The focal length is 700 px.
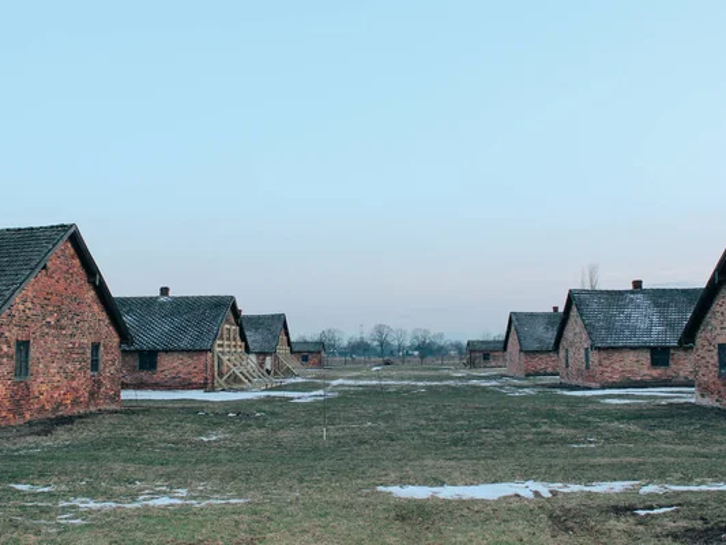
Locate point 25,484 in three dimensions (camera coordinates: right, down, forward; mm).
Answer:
(-4818, 3021, 9969)

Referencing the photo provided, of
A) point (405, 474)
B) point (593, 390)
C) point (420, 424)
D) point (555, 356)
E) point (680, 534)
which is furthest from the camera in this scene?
point (555, 356)

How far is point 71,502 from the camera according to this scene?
8.84 meters

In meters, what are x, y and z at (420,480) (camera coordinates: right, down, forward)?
(0.85, 3.08, 10.35)

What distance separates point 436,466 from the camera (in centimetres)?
1159

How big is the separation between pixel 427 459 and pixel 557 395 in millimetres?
18946

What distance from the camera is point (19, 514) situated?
8.12 m

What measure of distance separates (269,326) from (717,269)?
42.0m

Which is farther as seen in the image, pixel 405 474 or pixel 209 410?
pixel 209 410

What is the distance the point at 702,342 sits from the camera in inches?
945

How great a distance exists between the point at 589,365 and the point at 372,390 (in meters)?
11.5

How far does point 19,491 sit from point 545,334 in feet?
159

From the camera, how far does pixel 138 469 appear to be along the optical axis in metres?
11.4

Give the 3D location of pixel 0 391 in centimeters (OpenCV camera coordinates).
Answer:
(-907, 298, 1750)

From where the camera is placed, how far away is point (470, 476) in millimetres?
10640

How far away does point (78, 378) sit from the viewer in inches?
857

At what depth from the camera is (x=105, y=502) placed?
8860 mm

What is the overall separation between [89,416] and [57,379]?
1.45m

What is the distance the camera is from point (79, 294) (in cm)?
2220

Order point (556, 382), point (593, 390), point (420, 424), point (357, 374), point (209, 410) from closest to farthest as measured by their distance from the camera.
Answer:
point (420, 424), point (209, 410), point (593, 390), point (556, 382), point (357, 374)

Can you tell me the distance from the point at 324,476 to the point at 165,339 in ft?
88.4

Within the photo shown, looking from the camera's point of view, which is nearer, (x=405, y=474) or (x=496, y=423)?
(x=405, y=474)

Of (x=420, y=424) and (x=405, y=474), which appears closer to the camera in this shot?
(x=405, y=474)
